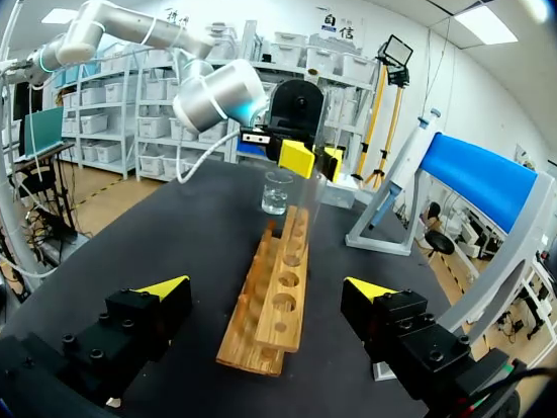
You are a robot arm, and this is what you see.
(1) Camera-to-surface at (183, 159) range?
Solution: 79.3 inches
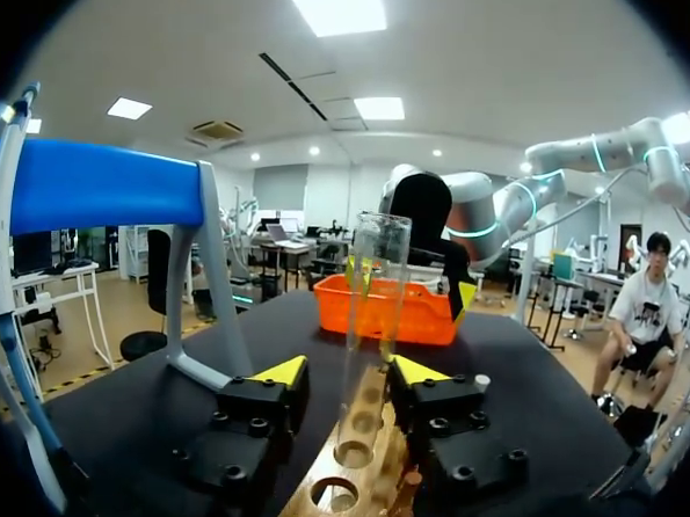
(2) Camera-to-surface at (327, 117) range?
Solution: 127.6 inches
